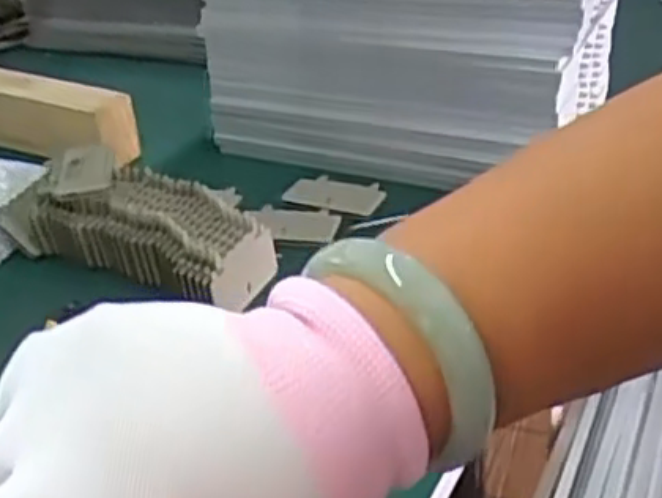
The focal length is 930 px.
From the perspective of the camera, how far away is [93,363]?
228 millimetres

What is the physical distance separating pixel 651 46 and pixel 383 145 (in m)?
0.609

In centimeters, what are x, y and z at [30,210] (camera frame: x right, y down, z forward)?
(-23.9, -3.1, 75.1)

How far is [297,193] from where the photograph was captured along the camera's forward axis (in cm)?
79.3

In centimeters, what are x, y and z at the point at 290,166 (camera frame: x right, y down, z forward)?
(-3.8, -7.9, 87.9)

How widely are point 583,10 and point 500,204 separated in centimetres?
48.2

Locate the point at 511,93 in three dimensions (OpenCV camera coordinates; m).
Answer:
(0.144, -0.124, 0.733)

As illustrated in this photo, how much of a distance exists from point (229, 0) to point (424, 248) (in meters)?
0.583

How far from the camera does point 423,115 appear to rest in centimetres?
77.7

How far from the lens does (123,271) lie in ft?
2.406

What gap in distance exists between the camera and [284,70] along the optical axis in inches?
32.76

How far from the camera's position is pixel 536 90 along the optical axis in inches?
28.53

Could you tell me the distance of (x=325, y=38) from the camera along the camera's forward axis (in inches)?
31.15

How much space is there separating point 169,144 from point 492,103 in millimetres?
623

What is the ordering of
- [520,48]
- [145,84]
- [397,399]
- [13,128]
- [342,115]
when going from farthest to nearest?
[145,84], [13,128], [342,115], [520,48], [397,399]

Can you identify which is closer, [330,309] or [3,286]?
[330,309]

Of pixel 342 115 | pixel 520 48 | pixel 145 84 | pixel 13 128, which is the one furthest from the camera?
pixel 145 84

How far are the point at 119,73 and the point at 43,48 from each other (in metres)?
0.103

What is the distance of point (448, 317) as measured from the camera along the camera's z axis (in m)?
0.250

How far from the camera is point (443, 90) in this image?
75.5 cm

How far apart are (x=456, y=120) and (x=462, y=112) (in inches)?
0.41

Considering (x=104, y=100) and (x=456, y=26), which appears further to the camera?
(x=104, y=100)

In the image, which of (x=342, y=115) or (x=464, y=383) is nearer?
(x=464, y=383)
